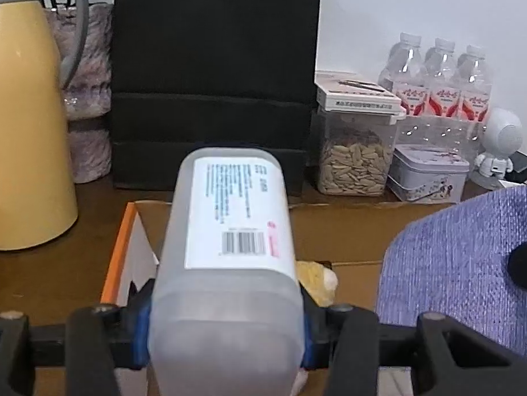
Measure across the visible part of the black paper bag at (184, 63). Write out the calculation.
True span: about 25.0 cm
Edge pixels: (111, 60), (314, 70)
Apparent span = sqrt((314 - 111)^2 + (70 - 60)^2) = 203 px
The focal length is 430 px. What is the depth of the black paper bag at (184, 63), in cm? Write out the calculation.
Depth = focal length * true span / apparent span = 430 * 25.0 / 203 = 53.0 cm
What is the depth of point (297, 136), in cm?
53.0
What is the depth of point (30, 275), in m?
0.37
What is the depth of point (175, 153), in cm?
54.2
